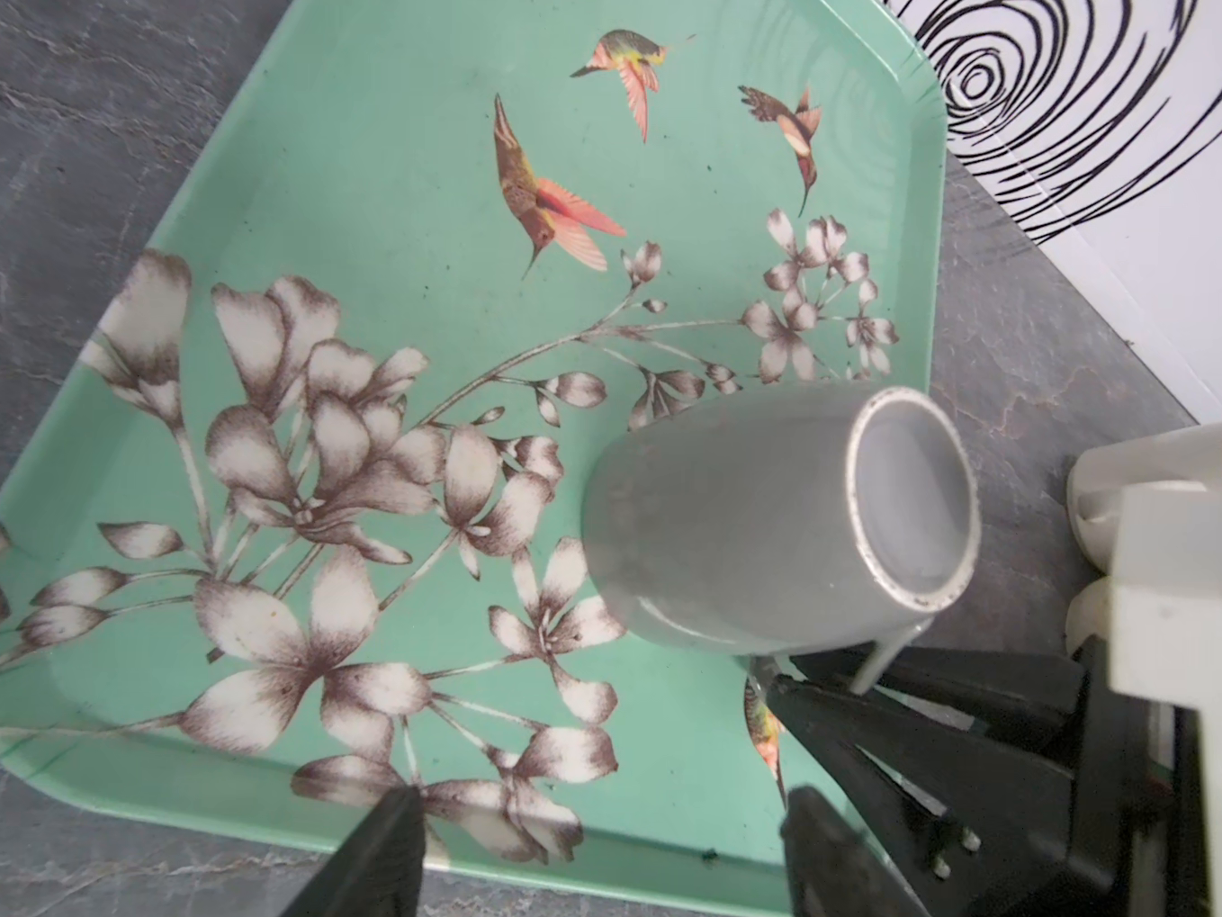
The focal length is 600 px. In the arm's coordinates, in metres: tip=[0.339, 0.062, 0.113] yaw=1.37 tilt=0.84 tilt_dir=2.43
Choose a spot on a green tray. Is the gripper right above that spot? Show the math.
Green tray: at (134, 674)
Where the gripper would land: (436, 727)
Gap right in the image ≈ -0.076 m
Gap up in the image ≈ 0.016 m
Image right, in the arm's axes = (cos(yaw), sin(yaw)) = (cos(1.37), sin(1.37)) = (0.199, 0.980)
Image up, in the arm's axes = (-sin(yaw), cos(yaw)) = (-0.980, 0.199)
Move = gap right × image right + gap up × image up = -0.076 × (0.199, 0.980) + 0.016 × (-0.980, 0.199) = (-0.031, -0.071) m
Goal = tip + move = (0.339, 0.062) + (-0.031, -0.071) = (0.308, -0.009) m
Length of the move = √((-0.031)² + (-0.071)²) = 0.077 m
Lined up (within 0.02 m)? 0.077 ≥ 0.02, so no
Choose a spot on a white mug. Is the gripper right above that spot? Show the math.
White mug: at (1208, 456)
Where the gripper would land: (436, 727)
Gap right in the image ≈ 0.425 m
Gap up in the image ≈ 0.115 m
Image right, in the arm's axes = (cos(yaw), sin(yaw)) = (cos(1.37), sin(1.37)) = (0.199, 0.980)
Image up, in the arm's axes = (-sin(yaw), cos(yaw)) = (-0.980, 0.199)
Move = gap right × image right + gap up × image up = 0.425 × (0.199, 0.980) + 0.115 × (-0.980, 0.199) = (-0.028, 0.439) m
Goal = tip + move = (0.339, 0.062) + (-0.028, 0.439) = (0.311, 0.501) m
Length of the move = √((-0.028)² + 0.439²) = 0.440 m
Lined up (within 0.02 m)? 0.440 ≥ 0.02, so no
